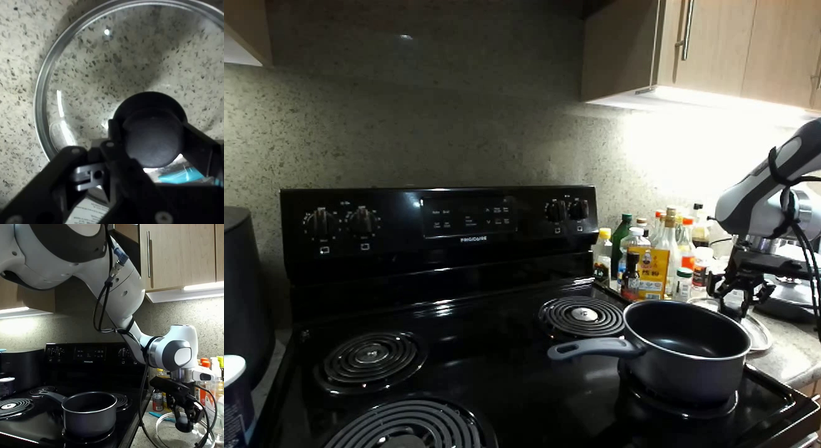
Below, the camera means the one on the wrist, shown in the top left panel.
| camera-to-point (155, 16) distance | 185 millimeters |
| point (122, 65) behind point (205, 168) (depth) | 74 millimeters |
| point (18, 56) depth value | 188 millimeters |
